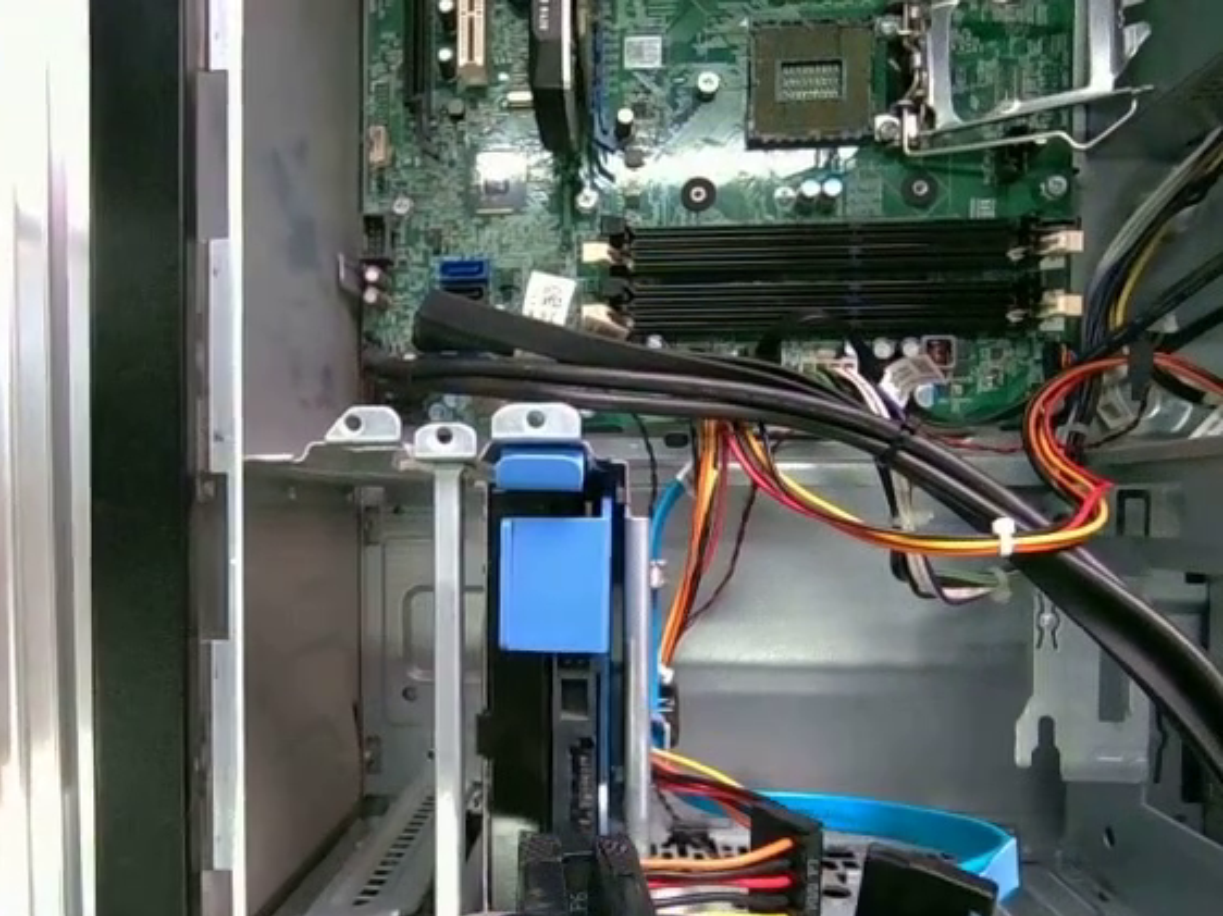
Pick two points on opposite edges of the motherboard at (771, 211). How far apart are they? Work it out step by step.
Actual span ~ 24.5 cm
Opposite edges: (364, 211), (1076, 211)
Apparent span = 1076 - 364 = 712 px
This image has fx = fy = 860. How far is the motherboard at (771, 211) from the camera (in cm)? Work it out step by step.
Depth = focal length * actual span / apparent span = 860 * 24.5 / 712 = 29.6 cm
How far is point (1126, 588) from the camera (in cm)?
20.3
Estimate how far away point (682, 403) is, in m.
0.234
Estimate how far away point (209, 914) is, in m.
0.164
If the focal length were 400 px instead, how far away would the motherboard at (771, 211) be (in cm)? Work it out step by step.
Depth = focal length * actual span / apparent span = 400 * 24.5 / 712 = 13.8 cm
